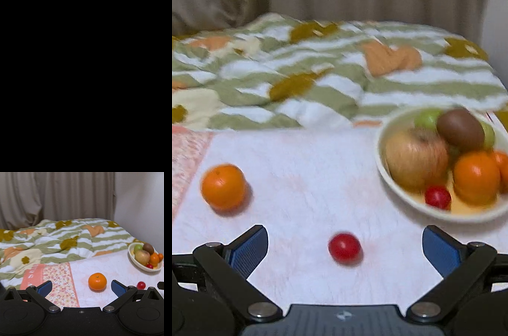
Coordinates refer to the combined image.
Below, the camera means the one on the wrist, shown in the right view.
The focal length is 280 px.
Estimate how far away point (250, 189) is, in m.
0.337
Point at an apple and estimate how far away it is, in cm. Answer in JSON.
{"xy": [416, 159], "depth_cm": 28.3}
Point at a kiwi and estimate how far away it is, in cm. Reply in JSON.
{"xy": [460, 130], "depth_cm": 29.2}
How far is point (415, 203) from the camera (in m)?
0.276
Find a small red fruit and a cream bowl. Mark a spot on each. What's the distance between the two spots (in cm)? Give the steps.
Small red fruit: pixel (344, 247), depth: about 25.7 cm
Cream bowl: pixel (414, 200), depth: about 27.7 cm
Gap in the image plane: about 8.3 cm
Depth gap = 27.7 - 25.7 = 2.0 cm
Straight-line distance = sqrt(gap in the image plane^2 + depth gap^2) = sqrt(8.3^2 + 2.0^2) = 8.5 cm
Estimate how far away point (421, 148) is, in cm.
28.2
